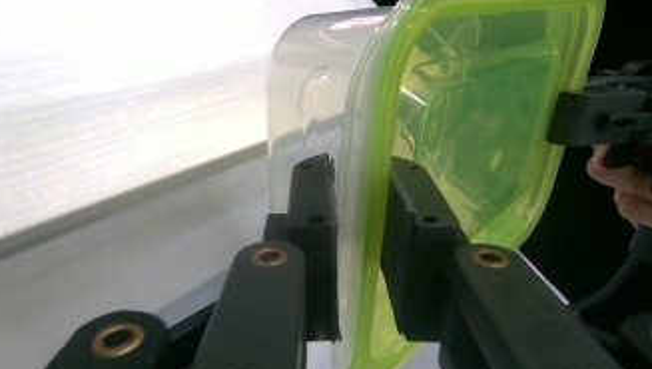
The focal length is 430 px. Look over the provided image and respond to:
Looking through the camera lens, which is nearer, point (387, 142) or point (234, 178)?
point (387, 142)

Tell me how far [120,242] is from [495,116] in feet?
0.944

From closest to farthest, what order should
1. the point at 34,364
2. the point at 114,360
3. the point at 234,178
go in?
1. the point at 114,360
2. the point at 34,364
3. the point at 234,178

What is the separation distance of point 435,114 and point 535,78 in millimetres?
51

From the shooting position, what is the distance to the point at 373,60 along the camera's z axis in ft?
0.303

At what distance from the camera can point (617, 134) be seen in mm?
194

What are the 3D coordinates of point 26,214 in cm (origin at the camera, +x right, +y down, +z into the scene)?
(-22.0, 2.2, 31.6)

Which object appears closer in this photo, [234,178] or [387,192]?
[387,192]

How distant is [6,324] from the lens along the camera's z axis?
0.894ft

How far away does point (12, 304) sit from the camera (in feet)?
0.920

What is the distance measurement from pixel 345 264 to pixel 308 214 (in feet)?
0.081

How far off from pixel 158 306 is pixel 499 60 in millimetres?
285

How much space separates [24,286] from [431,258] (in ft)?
1.023

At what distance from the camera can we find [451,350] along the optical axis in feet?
0.249

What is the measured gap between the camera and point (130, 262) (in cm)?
33.2

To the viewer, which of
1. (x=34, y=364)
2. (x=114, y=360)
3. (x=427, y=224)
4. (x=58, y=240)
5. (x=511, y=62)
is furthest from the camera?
(x=58, y=240)

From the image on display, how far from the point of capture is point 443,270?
0.081 meters

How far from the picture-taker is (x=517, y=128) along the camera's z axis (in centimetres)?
19.5

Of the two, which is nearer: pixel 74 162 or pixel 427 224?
pixel 427 224

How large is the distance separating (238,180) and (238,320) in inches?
14.74

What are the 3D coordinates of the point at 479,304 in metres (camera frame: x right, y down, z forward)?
(0.023, 0.018, 0.064)

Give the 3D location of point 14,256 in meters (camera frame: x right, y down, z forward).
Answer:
(-0.216, 0.050, 0.297)

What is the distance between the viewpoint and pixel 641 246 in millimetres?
276
